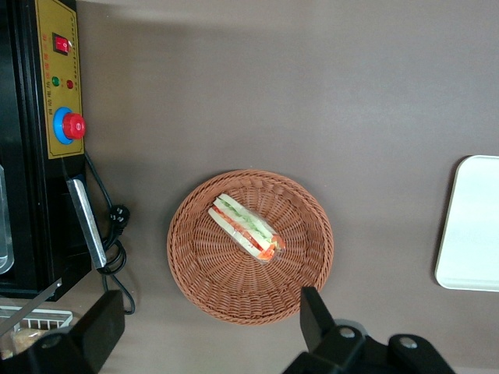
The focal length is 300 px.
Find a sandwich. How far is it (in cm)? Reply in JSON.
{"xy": [245, 225], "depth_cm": 48.0}
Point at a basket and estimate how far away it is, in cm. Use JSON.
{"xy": [195, 273], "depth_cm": 57.2}
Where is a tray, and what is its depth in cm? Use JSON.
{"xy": [472, 225], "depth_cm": 56.9}
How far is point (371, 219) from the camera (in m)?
0.573
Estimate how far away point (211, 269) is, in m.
0.583
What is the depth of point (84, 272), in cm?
55.6
